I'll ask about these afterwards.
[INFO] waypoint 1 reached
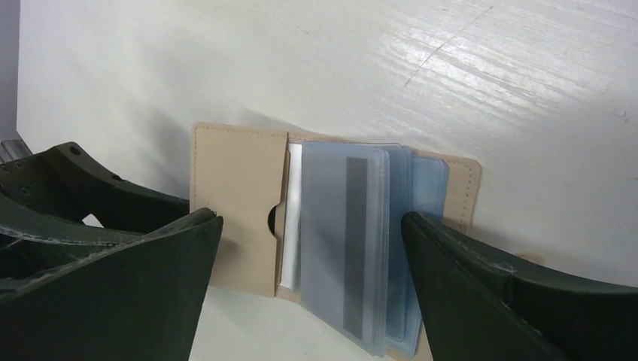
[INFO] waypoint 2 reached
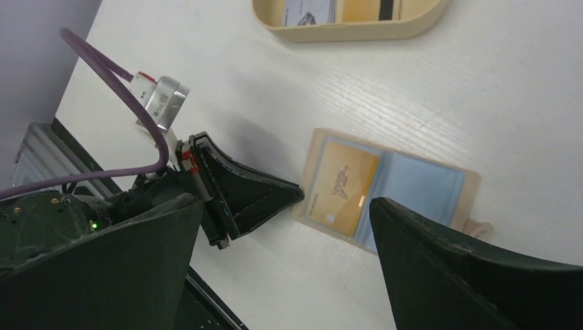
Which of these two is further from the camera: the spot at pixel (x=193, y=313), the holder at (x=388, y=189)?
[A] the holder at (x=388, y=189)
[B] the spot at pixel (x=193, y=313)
B
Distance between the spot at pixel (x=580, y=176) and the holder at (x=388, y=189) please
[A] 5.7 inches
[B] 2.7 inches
A
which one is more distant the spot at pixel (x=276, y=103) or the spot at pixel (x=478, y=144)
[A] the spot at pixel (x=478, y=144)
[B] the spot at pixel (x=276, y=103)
B
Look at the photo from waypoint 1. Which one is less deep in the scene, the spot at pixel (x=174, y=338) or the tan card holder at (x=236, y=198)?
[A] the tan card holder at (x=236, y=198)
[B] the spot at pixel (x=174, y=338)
B
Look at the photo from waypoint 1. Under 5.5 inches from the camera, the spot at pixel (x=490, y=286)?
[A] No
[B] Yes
B
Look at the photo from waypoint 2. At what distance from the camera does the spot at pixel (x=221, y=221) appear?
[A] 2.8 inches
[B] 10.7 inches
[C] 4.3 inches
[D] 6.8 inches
B
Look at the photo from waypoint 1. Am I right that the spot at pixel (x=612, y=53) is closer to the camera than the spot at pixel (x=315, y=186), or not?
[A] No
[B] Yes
B
